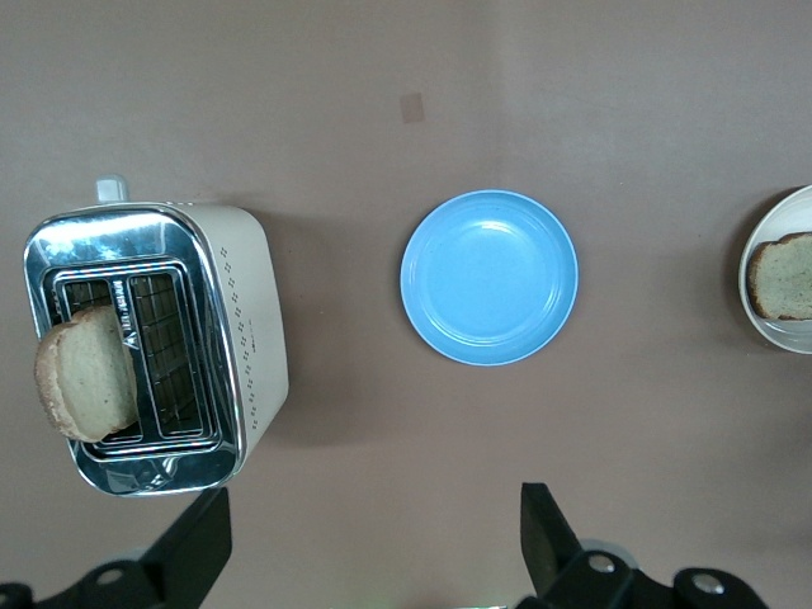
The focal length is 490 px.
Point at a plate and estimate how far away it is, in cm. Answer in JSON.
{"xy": [489, 269], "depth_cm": 56.0}
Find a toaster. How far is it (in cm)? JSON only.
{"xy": [182, 269], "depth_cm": 38.5}
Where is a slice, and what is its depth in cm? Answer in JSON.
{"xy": [83, 368], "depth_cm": 37.6}
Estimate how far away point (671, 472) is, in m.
0.623
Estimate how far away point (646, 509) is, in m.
0.633
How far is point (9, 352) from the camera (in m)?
0.580
